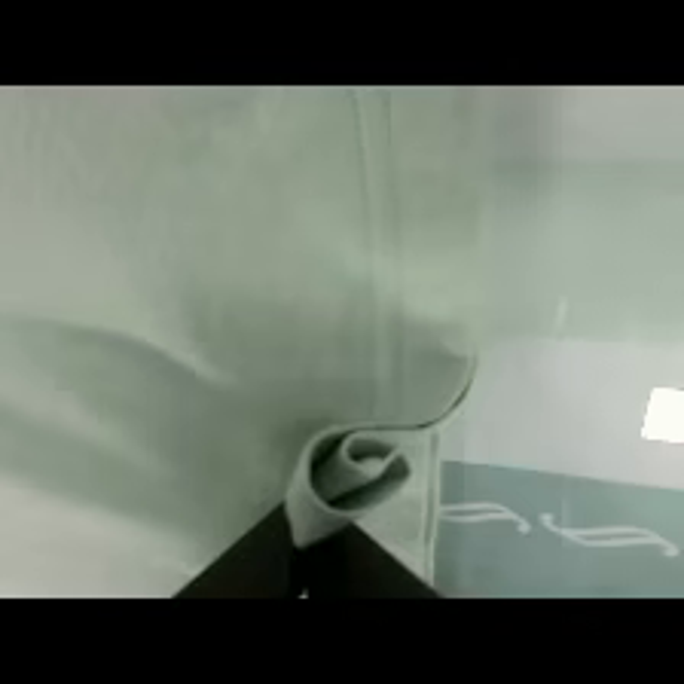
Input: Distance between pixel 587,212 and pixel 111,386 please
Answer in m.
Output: 0.128 m.
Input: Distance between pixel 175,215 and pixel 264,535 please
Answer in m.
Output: 0.077 m.
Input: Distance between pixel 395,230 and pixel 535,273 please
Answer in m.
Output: 0.031 m.
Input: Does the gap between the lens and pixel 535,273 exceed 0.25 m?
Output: No.
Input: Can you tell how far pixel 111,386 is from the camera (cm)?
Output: 19.5 cm.
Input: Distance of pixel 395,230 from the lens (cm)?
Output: 15.1 cm.
